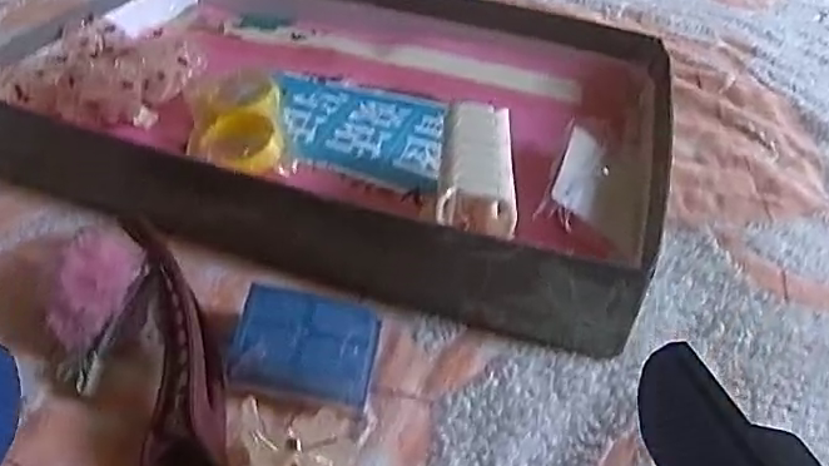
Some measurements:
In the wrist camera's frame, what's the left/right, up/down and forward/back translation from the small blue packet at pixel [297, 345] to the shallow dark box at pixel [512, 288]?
Right by 6.9 cm, then up by 1.2 cm, then forward by 2.2 cm

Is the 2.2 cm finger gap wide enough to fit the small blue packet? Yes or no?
No

